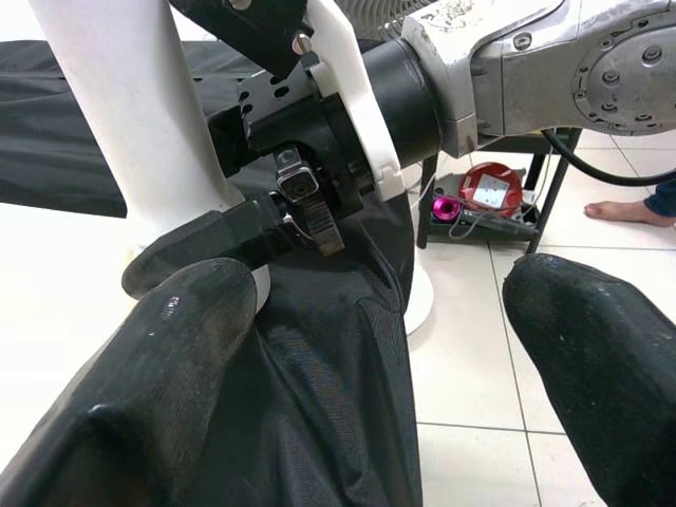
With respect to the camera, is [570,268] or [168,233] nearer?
[570,268]

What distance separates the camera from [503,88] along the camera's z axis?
0.469 feet

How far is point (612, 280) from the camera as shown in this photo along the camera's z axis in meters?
0.073

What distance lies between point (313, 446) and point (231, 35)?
139mm

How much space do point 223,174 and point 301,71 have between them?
0.048 metres

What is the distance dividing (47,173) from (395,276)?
0.246 meters

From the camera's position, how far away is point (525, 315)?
0.090 meters

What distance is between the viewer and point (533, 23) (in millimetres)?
134

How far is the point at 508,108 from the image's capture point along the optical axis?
5.86 inches

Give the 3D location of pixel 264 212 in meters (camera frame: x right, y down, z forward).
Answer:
(-0.025, -0.012, 0.135)

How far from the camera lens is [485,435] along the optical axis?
0.845 meters

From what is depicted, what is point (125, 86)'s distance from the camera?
0.129 metres

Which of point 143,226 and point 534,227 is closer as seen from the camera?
point 143,226

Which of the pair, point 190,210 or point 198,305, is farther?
point 190,210

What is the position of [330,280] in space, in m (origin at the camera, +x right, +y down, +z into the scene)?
(-0.006, 0.014, 0.218)

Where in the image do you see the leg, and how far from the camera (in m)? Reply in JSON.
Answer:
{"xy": [138, 106], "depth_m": 0.132}

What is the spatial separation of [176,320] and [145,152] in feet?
0.300

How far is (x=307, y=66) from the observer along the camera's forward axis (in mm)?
137
